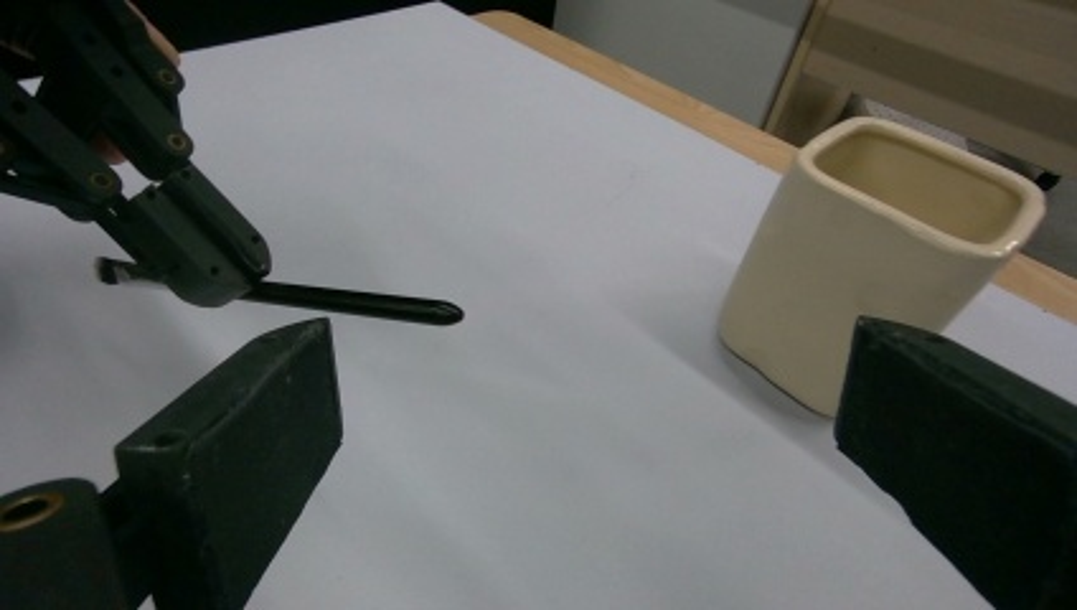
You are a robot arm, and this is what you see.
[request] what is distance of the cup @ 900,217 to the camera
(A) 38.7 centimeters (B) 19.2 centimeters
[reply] B
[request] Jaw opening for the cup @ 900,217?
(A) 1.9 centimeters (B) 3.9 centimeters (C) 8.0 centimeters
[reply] C
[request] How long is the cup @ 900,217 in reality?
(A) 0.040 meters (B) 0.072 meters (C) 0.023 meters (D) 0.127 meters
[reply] D
